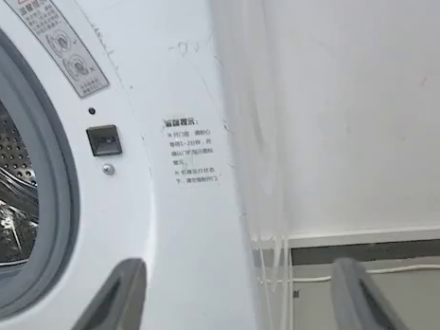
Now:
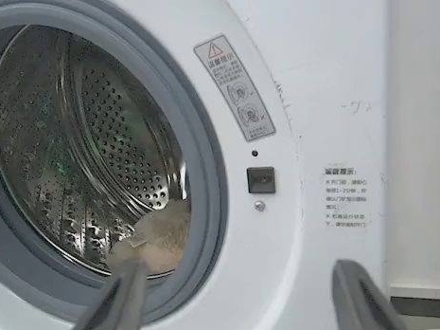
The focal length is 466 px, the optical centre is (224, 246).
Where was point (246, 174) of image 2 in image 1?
[87, 136]
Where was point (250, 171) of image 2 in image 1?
[90, 131]
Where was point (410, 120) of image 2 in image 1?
[290, 69]
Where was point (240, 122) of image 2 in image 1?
[69, 77]
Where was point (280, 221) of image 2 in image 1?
[133, 184]
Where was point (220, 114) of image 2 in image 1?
[46, 69]
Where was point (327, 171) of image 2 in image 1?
[167, 123]
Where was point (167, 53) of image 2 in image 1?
out of view
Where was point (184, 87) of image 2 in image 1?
[0, 42]
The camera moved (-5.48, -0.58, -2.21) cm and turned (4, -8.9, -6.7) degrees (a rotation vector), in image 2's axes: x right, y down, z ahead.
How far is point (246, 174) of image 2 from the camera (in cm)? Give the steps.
In image 1: (87, 136)
Lens distortion: small
With the camera's turn undone = (87, 136) rotated by (-4, 8.9, 6.7) degrees = (175, 162)
Parallax in x = 175 - 246 = -71 px
Pixels from centre = 175 - 224 = -49 px
Depth = (focal length * move right - pixels from centre * move ahead) / parallax = (466 * (-5.48) - (-49) * (-2.21)) / (-71) = (-2553.68 - 108.29) / (-71) = -2661.97 / (-71) = 37.5 cm
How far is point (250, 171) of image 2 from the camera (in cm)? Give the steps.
In image 1: (90, 131)
Lens distortion: small
With the camera's turn undone = (90, 131) rotated by (-4, 8.9, 6.7) degrees = (179, 158)
Parallax in x = 179 - 250 = -71 px
Pixels from centre = 179 - 224 = -45 px
Depth = (focal length * move right - pixels from centre * move ahead) / parallax = (466 * (-5.48) - (-45) * (-2.21)) / (-71) = (-2553.68 - 99.45) / (-71) = -2653.13 / (-71) = 37.4 cm
